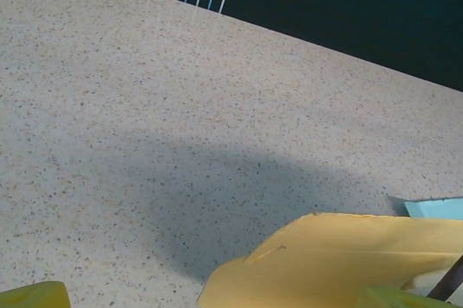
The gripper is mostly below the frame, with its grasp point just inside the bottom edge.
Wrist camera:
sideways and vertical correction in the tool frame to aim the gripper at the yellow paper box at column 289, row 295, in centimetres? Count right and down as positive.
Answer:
(5.1, 9.9)
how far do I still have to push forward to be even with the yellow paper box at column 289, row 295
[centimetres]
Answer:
9.7
